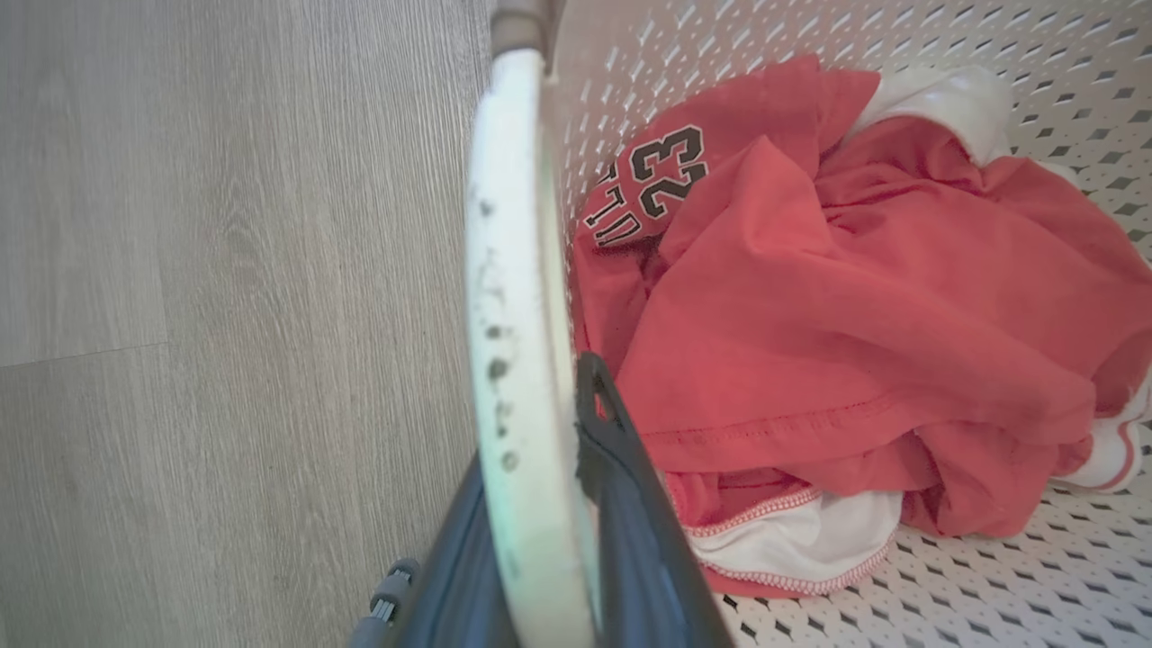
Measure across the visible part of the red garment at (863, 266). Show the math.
Physical size ~ 16.5 cm
Endpoints: (855, 492), (871, 73)
Size in the image = sqrt((871 - 855)**2 + (492 - 73)**2) = 419 px
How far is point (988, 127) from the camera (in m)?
0.179
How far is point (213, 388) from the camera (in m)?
0.355
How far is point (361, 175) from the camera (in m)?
0.369
